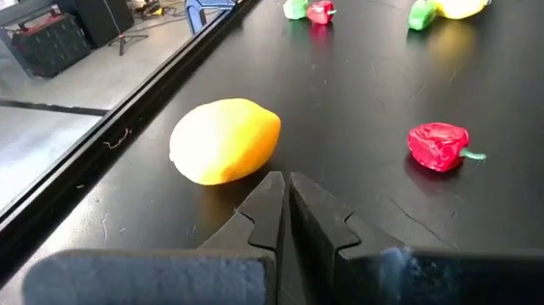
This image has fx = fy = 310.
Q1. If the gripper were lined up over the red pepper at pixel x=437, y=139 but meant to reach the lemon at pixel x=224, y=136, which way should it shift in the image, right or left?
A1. Left.

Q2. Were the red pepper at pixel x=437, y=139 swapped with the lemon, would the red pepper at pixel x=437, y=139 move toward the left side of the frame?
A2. Yes.

